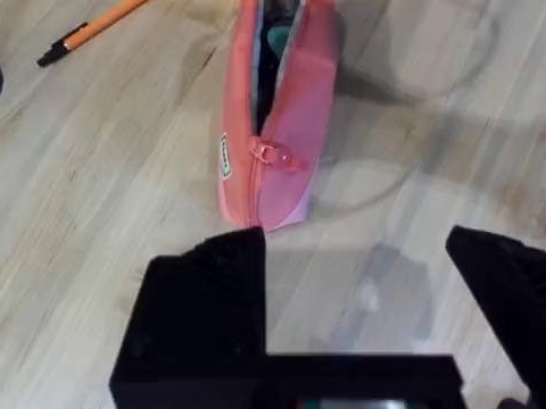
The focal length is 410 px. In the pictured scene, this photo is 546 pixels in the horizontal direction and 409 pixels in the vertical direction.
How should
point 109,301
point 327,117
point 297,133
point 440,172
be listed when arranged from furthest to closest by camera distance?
point 440,172
point 109,301
point 327,117
point 297,133

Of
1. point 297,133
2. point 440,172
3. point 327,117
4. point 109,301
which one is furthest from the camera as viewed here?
point 440,172

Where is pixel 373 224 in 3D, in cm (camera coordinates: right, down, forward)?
(9.3, 1.9, 38.6)

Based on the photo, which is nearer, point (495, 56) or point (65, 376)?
point (65, 376)

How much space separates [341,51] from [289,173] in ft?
0.563

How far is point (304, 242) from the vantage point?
383 millimetres

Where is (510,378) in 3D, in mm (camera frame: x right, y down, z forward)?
(204, 151, 360)

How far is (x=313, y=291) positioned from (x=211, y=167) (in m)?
0.151

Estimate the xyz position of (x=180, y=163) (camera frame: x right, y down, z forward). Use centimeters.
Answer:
(-8.9, -4.0, 39.7)

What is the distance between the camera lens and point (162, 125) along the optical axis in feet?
1.329

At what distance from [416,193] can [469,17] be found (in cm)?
19.6

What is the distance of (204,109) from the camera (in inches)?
16.07

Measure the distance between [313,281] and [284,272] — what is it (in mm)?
27

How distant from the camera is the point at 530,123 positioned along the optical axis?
0.407 meters

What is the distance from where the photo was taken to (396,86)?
41.4 centimetres

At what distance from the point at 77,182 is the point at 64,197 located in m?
0.019

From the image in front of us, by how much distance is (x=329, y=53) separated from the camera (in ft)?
1.111

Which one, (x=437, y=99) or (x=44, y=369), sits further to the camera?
(x=437, y=99)

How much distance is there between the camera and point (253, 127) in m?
0.311

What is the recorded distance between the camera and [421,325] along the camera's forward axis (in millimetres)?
368

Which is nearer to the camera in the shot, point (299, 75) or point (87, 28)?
point (299, 75)

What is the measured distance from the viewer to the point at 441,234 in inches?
15.14

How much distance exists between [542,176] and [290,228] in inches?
9.52
